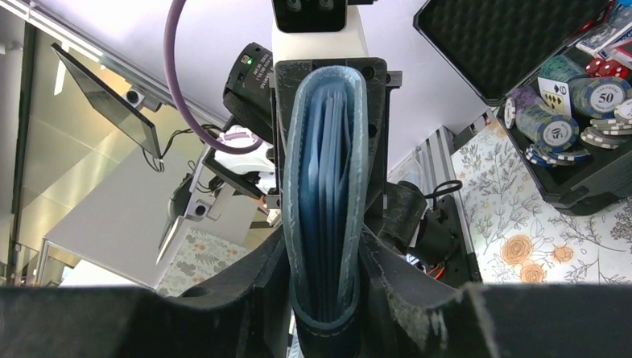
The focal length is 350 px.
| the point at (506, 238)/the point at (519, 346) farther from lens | the point at (506, 238) |
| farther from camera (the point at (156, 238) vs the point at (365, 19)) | the point at (156, 238) |
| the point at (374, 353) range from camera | 79mm |
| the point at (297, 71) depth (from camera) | 192mm |
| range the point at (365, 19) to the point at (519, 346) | 667mm |
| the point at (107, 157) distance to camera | 3064mm |
